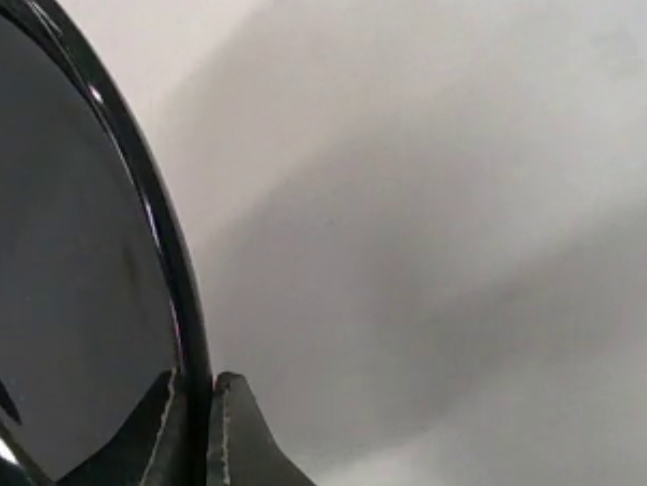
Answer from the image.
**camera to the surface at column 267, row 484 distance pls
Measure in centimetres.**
9.2cm

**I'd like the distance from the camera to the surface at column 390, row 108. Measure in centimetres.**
27.1cm

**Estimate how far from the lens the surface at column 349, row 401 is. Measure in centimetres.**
26.2cm

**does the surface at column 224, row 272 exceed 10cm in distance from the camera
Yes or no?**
yes

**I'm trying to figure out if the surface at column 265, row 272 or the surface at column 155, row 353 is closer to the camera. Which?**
the surface at column 155, row 353

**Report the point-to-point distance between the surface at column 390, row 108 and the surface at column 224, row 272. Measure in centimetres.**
8.8cm

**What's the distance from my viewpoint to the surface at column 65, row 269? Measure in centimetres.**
18.3cm

